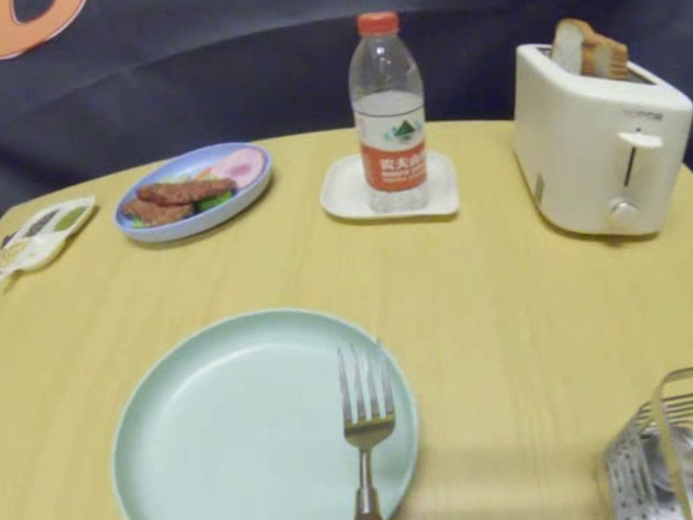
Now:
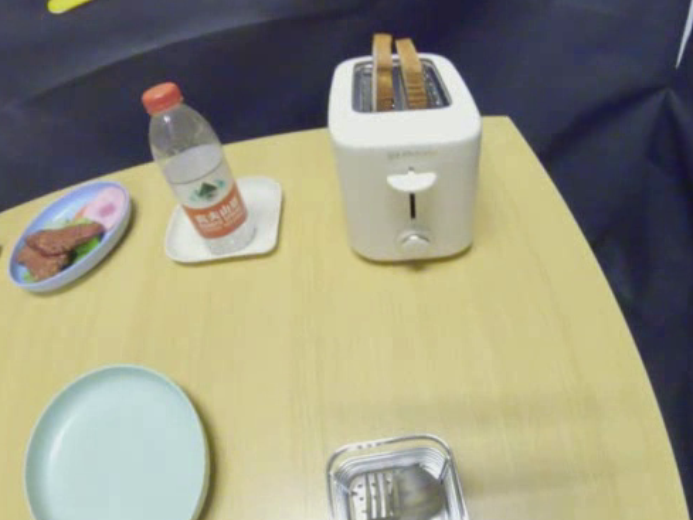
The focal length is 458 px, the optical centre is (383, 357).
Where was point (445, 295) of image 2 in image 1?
[647, 273]
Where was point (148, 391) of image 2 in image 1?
[318, 339]
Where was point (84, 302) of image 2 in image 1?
[211, 256]
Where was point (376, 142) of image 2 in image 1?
[608, 96]
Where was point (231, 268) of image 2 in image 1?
[402, 229]
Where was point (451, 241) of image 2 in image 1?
[655, 217]
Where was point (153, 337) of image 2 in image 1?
[313, 291]
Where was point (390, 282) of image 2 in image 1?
[588, 256]
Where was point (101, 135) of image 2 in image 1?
[222, 113]
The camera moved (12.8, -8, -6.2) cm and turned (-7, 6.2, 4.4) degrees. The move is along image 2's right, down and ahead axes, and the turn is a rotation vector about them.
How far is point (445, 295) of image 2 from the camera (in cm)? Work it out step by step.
Match in image 1: (647, 273)
Lens distortion: too large to triangulate
Depth ~ 42.2 cm
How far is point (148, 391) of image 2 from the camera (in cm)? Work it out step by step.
Match in image 1: (318, 339)
Lens distortion: too large to triangulate
Depth ~ 38.0 cm
